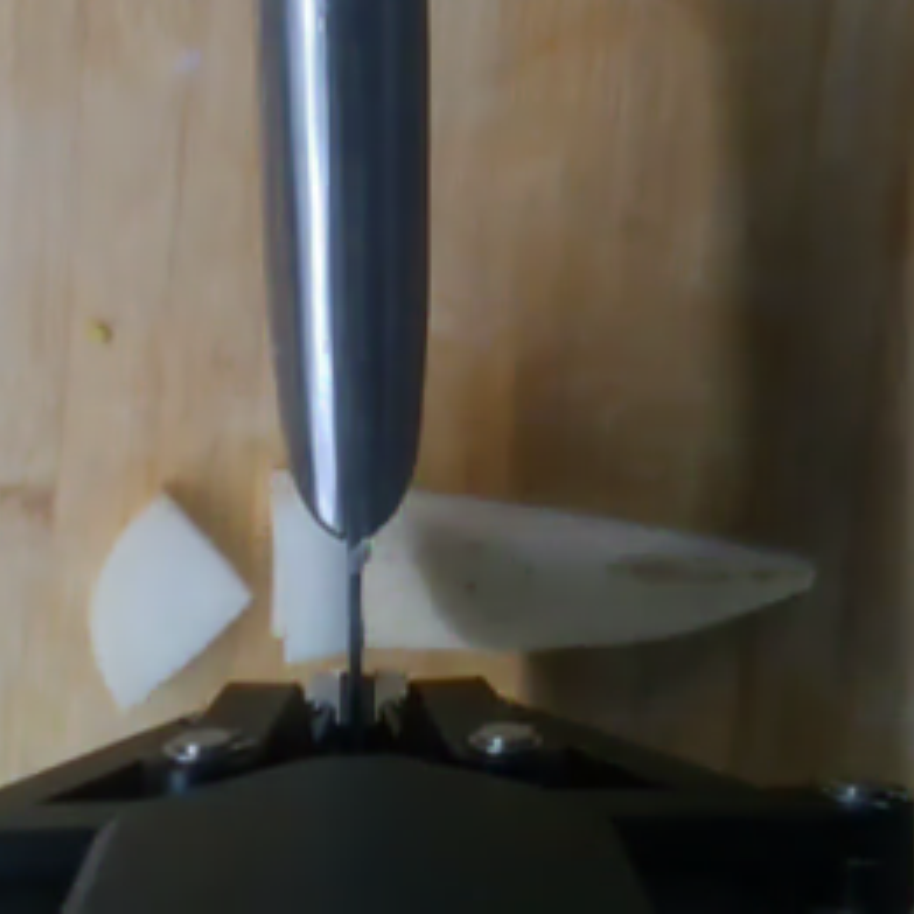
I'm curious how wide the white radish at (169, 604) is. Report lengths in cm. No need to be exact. 3 cm.
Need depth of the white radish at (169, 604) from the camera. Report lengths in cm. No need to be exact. 31 cm.
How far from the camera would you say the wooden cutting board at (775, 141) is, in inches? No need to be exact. 12 in.
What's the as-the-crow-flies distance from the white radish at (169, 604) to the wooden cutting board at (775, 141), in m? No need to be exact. 0.15 m.
